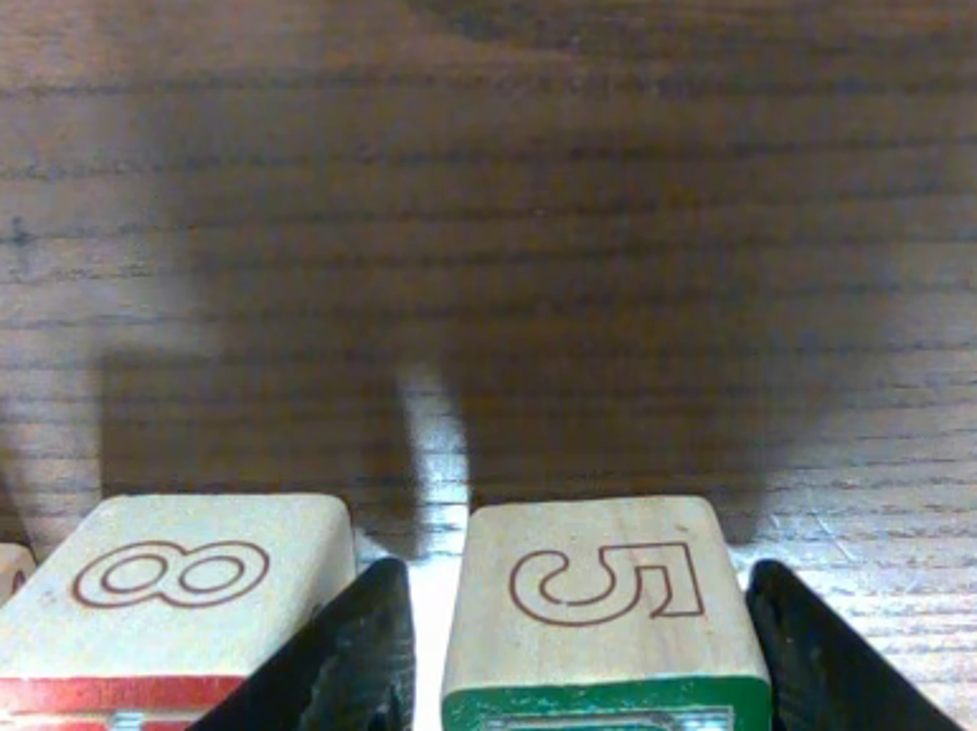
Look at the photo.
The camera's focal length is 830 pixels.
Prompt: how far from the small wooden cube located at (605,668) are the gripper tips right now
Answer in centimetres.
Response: 2 cm

